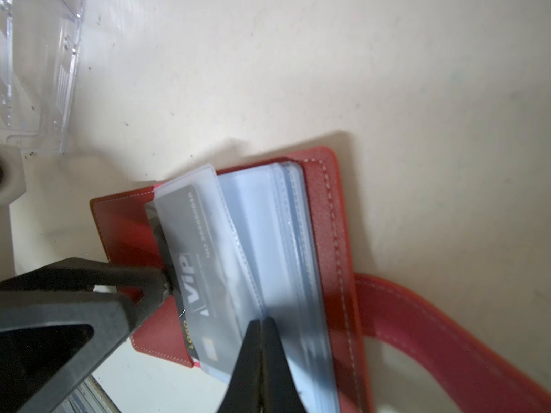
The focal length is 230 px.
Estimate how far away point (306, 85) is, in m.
0.072
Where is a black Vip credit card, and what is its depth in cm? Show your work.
Position in the image: (212, 330)
Edges: (178, 189), (220, 370)
Span in pixels = √((220 − 178)² + (370 − 189)²) = 186 px
Real span ≈ 8.8 cm
Distance = focal length × real span ÷ span in pixels = 230 × 8.8 ÷ 186 = 10.9 cm
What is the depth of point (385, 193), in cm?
6.8
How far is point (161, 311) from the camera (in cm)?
14.1
